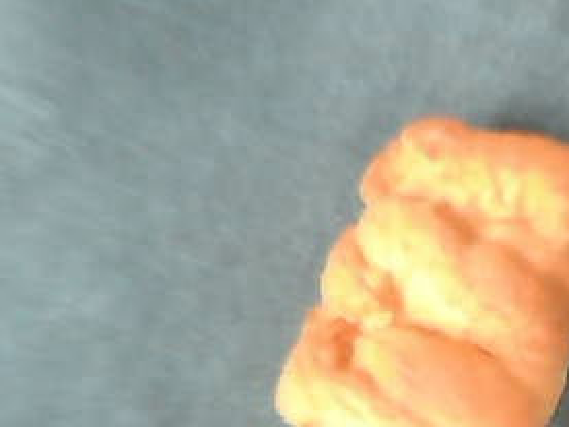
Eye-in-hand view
From where the camera sits, does the spot at 236,289 lie nearer than the spot at 448,413?
No

How far does the camera sit from the bread near 431,372?
~7.2 inches

the spot at 271,34 further than 20 inches from cam
No

In three-dimensional space, how far apart are the spot at 236,289 and the spot at 1,347?
~2.9 inches

How far back from the lens is the spot at 291,213?
~9.7 inches

what's the real distance the spot at 291,213 to the bread near 431,372
~3.0 inches

